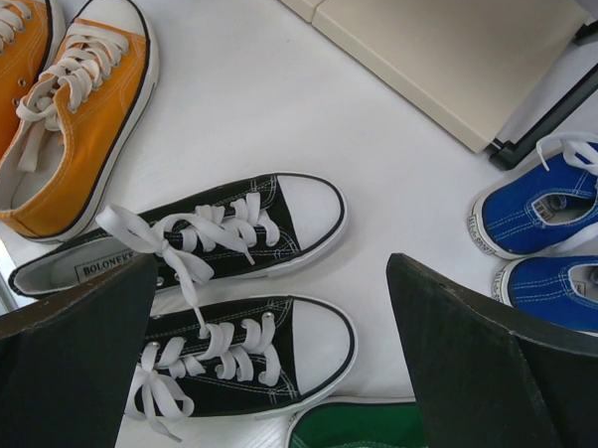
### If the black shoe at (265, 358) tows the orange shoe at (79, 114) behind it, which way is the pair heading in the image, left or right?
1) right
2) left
1)

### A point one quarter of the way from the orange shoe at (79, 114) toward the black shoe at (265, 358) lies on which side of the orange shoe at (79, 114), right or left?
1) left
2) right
2)

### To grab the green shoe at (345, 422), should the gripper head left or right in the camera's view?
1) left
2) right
2)

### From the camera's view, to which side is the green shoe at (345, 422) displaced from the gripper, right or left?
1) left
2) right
2)

